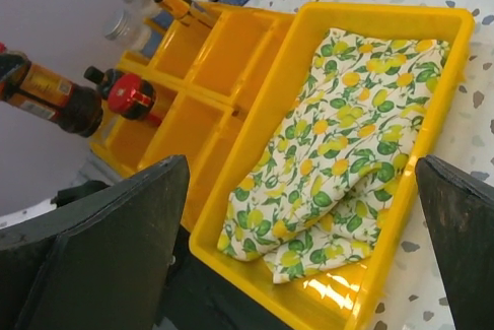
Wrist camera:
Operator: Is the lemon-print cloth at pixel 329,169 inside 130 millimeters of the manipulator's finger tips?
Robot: no
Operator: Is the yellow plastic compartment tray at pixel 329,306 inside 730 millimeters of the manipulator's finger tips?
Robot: yes
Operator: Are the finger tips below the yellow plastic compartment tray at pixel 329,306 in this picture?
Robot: no
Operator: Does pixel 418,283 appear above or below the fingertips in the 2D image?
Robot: below
